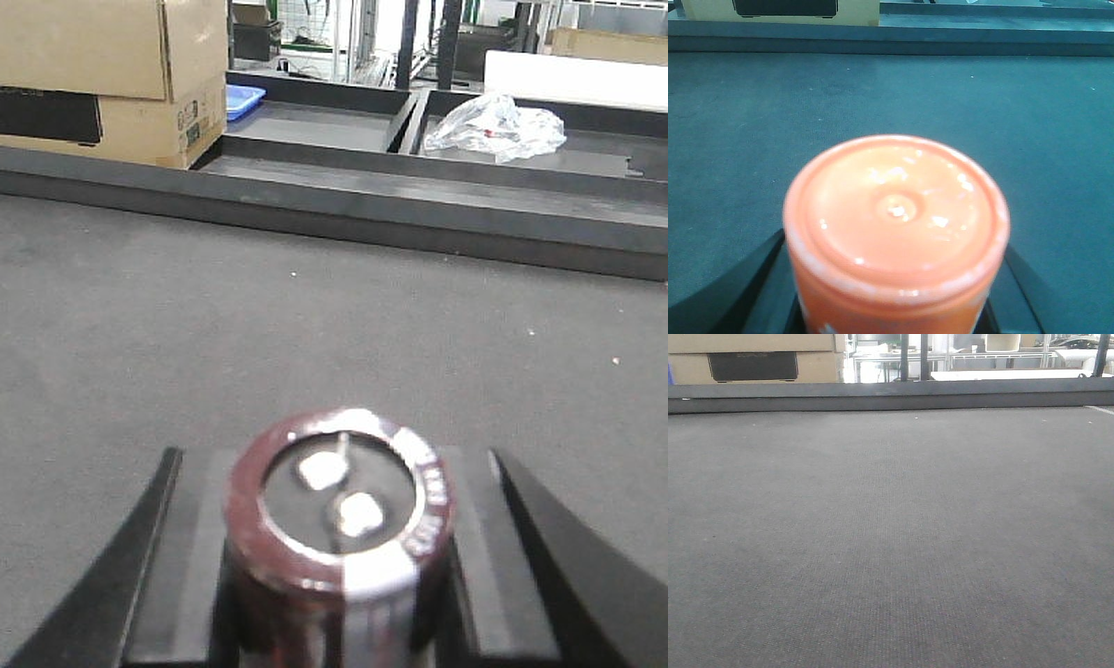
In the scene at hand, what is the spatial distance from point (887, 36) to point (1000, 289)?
0.894 meters

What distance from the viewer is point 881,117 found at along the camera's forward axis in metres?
0.710

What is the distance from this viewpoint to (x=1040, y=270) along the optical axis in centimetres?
46.4

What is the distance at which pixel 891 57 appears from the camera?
90.5 centimetres

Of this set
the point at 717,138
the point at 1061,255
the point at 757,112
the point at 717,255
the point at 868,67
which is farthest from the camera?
the point at 868,67

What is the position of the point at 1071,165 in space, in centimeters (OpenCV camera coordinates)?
(34.4, 2.6, 63.8)

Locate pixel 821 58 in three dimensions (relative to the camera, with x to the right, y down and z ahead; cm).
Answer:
(-15.8, -23.7, 87.6)

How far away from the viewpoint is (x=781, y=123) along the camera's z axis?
668 mm

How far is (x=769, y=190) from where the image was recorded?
1.754 ft

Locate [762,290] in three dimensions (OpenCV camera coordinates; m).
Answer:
(-0.030, 0.035, 0.087)

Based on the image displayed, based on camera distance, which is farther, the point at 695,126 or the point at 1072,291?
the point at 695,126

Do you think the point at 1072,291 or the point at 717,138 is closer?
the point at 1072,291

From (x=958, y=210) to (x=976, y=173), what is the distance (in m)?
0.014

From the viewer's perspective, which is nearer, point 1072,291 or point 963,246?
point 963,246

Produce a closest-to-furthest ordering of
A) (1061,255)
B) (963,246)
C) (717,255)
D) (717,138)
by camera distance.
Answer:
(963,246) → (717,255) → (1061,255) → (717,138)

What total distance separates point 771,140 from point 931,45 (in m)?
0.531

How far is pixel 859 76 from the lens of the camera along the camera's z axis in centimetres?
82.5

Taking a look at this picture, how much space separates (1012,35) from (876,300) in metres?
1.005

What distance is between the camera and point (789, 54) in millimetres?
879

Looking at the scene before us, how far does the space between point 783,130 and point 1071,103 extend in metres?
0.646

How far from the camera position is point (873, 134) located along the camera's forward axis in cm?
58.7

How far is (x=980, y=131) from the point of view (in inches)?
27.51

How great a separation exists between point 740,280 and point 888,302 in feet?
0.124
